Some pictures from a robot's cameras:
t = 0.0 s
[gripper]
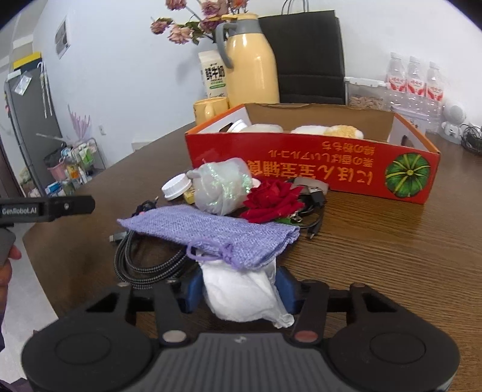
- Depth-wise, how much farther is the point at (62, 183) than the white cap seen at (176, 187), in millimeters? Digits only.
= 1442
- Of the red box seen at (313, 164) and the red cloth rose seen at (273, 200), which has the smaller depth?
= red cloth rose
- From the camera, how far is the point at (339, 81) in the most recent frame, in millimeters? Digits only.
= 481
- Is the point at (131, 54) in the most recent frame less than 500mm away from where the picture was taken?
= No
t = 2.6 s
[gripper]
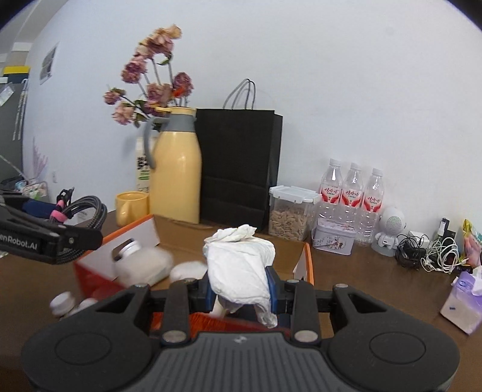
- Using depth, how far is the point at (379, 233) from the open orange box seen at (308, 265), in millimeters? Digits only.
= 388
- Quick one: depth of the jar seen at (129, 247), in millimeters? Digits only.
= 348
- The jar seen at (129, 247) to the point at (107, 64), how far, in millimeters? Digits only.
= 1095
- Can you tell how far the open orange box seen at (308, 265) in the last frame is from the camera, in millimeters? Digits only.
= 328
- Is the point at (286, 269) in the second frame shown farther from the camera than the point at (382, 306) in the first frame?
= Yes
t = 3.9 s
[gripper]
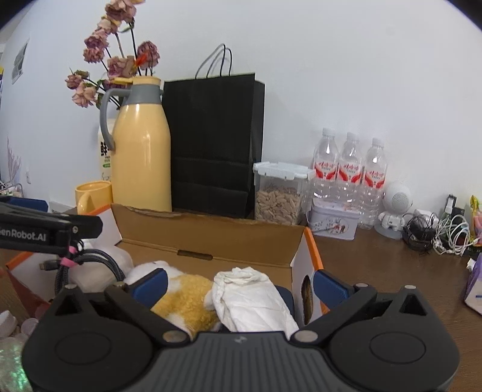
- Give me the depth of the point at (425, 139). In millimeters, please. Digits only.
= 418
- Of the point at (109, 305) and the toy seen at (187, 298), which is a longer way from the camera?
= toy seen at (187, 298)
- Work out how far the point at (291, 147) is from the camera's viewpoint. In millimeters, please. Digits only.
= 546
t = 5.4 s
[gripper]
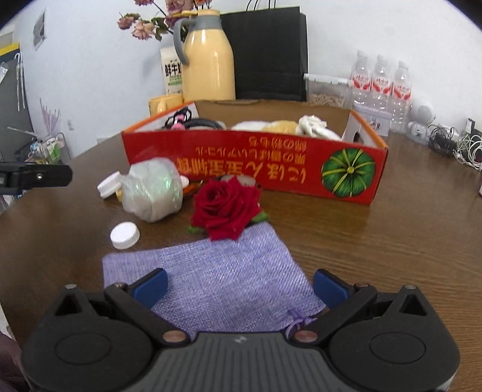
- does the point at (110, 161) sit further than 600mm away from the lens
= No
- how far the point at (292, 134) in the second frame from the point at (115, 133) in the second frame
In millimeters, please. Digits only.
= 809
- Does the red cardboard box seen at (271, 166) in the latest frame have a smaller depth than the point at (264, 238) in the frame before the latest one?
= Yes
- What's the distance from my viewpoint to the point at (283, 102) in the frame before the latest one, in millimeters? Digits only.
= 510
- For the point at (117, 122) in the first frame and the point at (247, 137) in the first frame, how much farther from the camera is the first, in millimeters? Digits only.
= 973
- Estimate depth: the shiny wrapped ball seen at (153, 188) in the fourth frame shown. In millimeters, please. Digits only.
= 191
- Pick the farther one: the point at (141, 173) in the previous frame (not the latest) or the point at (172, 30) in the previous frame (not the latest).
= point at (172, 30) in the previous frame (not the latest)
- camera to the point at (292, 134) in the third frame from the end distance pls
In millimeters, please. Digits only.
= 624
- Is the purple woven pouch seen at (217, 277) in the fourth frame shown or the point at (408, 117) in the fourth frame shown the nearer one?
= purple woven pouch seen at (217, 277) in the fourth frame shown
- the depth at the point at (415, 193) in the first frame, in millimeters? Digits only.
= 211
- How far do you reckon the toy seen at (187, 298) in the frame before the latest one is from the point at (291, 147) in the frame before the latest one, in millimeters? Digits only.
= 475
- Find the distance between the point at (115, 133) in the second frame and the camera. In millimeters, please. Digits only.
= 885
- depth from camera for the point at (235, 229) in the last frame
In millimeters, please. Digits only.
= 181
